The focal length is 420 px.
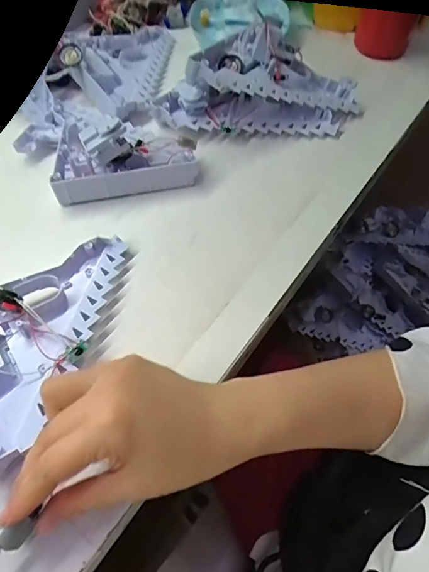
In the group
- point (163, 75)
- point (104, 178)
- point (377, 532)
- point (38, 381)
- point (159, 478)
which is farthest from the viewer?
point (163, 75)

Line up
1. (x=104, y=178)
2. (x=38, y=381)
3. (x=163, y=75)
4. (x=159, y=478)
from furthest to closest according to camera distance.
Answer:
1. (x=163, y=75)
2. (x=104, y=178)
3. (x=38, y=381)
4. (x=159, y=478)

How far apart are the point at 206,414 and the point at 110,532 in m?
0.098

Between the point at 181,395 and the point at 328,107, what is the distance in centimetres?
36.1

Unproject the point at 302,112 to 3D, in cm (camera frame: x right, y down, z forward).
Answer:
(9.5, -18.9, 45.2)

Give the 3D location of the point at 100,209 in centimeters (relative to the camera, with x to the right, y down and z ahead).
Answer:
(-10.7, -7.2, 39.4)

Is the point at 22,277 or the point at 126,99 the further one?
the point at 126,99

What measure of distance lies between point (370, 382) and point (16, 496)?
240 millimetres

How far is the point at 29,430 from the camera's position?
0.263m

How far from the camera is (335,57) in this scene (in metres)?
0.539

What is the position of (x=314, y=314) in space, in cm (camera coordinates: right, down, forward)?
(17.8, 5.1, 74.6)

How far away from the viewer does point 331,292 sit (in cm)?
73.2

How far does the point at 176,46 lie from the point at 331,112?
0.810 ft

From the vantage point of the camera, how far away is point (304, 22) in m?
0.563

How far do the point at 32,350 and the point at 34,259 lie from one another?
9.1 centimetres

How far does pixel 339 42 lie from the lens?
54.0cm

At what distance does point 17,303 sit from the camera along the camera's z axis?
30.4 centimetres

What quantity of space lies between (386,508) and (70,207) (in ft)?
1.237

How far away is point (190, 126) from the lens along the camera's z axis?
448 millimetres

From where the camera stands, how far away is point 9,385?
29.7 centimetres

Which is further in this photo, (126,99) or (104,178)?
(126,99)

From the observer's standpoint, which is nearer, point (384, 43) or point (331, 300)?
point (384, 43)

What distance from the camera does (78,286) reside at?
0.338 meters
